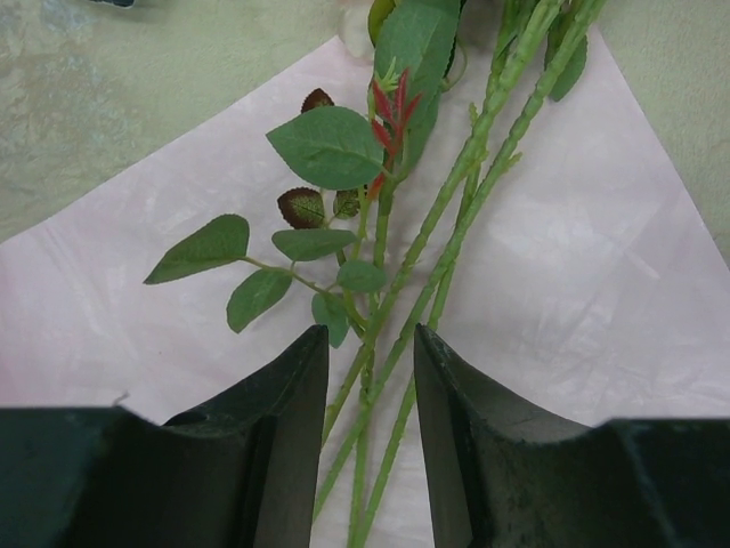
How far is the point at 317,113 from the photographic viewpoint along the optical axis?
16.1 centimetres

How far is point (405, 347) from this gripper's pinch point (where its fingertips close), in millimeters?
68

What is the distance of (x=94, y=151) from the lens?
0.234 m

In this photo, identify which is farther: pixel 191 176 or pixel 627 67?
pixel 191 176

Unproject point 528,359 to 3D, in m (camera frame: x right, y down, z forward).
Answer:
(0.071, 0.036, 0.206)

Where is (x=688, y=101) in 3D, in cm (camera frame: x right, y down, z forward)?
(12.9, -7.4, 18.1)

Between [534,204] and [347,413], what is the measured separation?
5.25 inches

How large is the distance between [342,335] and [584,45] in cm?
16.2

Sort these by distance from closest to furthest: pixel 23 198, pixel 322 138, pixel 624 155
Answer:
pixel 322 138 → pixel 624 155 → pixel 23 198

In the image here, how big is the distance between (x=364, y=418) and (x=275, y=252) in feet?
0.296

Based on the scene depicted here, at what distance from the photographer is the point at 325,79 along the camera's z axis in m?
0.206

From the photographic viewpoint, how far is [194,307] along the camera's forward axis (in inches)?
9.09

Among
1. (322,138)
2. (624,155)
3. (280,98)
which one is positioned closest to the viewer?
(322,138)

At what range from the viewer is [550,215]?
196mm

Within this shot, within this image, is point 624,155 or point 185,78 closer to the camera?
point 624,155

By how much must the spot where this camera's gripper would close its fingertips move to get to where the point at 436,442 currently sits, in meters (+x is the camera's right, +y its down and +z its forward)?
(0.015, 0.017, -0.052)

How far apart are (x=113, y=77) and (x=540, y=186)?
21.7 centimetres

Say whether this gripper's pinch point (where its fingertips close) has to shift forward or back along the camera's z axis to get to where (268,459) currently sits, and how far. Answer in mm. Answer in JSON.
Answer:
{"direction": "back", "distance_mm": 81}

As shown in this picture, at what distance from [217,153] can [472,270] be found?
13.5 cm

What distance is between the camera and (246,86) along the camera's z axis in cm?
21.4

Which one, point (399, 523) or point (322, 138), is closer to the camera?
point (322, 138)

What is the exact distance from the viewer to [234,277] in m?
0.225

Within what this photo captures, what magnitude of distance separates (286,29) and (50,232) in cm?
16.8

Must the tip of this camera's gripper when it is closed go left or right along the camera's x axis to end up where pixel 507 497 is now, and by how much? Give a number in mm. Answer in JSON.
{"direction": "right", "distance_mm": 18}

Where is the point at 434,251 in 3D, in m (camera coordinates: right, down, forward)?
(0.027, -0.013, 0.206)

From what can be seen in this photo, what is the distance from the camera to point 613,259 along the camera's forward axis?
0.194 m

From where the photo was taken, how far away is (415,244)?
0.575ft
